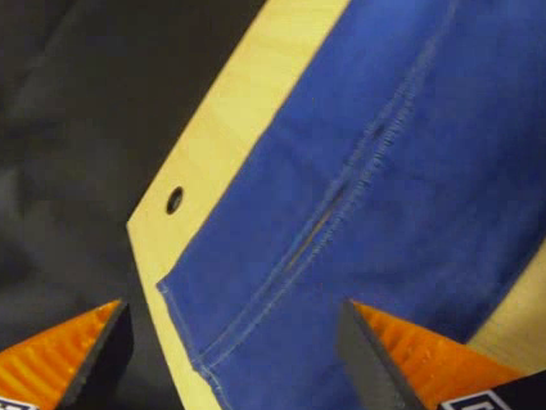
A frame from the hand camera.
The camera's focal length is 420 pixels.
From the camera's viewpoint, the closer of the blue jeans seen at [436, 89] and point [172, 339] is the blue jeans seen at [436, 89].
